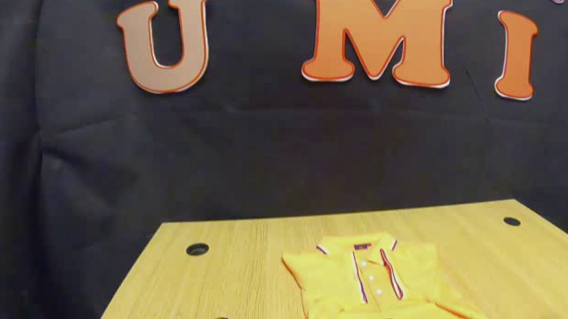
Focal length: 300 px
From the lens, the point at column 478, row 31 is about 61 centimeters away.
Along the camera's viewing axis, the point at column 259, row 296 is 49 centimeters out.
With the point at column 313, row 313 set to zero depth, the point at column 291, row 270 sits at 14 centimeters.
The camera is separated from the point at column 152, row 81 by 69 centimeters.
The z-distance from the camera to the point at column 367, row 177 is 75 centimeters.
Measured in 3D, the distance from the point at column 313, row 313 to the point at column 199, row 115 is 56 centimeters.
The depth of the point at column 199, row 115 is 71 centimeters.
